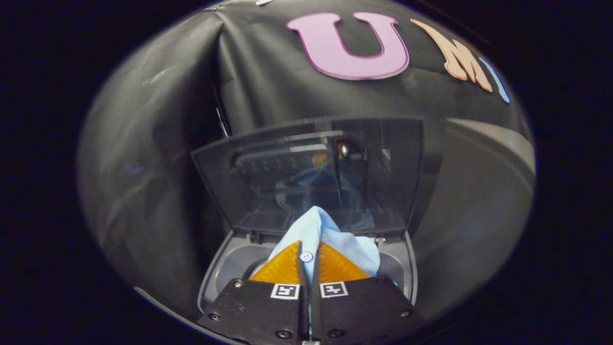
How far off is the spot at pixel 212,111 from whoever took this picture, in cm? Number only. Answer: 35
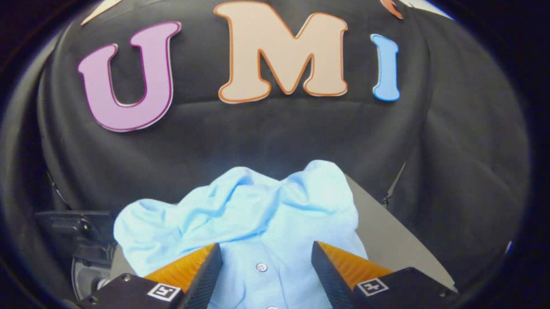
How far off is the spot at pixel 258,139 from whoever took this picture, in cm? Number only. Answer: 49
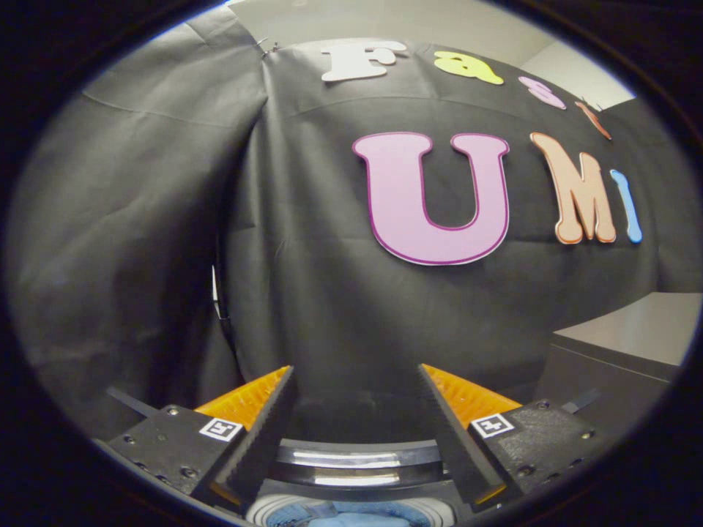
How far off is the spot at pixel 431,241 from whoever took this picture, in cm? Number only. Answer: 31
